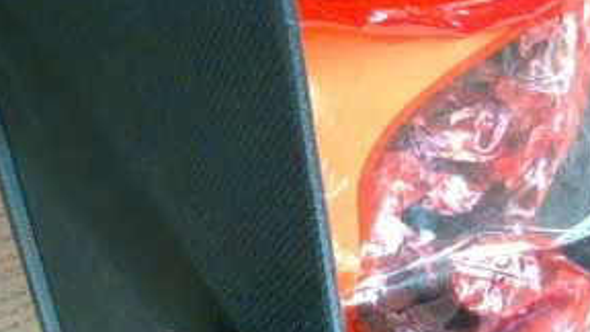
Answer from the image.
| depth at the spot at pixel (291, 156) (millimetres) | 75 |
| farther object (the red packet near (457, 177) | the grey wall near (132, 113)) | red packet |
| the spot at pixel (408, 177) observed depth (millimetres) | 116 |
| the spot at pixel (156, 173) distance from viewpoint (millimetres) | 92 |
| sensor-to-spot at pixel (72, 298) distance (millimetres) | 129 |
